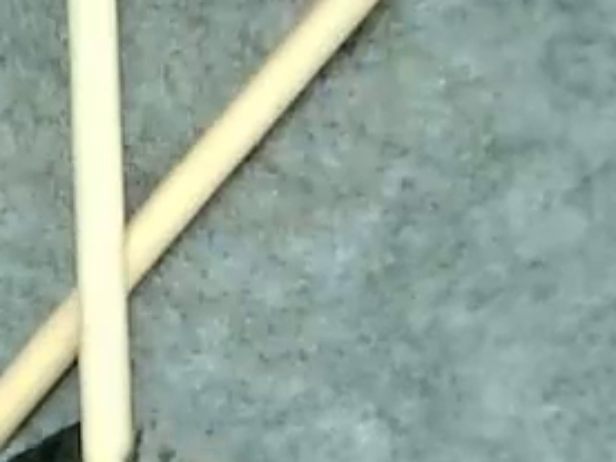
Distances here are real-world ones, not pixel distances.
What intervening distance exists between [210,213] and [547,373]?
0.04 meters

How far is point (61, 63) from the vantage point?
121 mm

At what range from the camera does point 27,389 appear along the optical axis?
4.61 inches

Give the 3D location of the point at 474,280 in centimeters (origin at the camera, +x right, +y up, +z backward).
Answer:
(1.9, -0.6, -12.3)

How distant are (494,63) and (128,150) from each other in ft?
0.14

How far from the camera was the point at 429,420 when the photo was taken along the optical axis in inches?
4.81

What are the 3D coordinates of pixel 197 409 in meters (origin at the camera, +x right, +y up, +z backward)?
(-0.013, -0.021, -0.120)

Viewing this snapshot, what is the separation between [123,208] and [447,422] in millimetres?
46

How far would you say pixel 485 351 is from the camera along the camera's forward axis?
0.404ft

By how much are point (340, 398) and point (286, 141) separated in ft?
0.10

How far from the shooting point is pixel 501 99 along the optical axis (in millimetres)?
124

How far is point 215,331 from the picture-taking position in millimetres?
121

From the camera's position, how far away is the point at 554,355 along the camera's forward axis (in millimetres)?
124

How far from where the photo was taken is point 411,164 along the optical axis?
123mm

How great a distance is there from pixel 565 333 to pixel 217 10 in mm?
56

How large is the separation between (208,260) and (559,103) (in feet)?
0.15

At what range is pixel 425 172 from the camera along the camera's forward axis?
0.12 m

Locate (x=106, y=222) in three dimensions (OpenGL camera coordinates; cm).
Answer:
(-2.3, 0.1, -11.5)
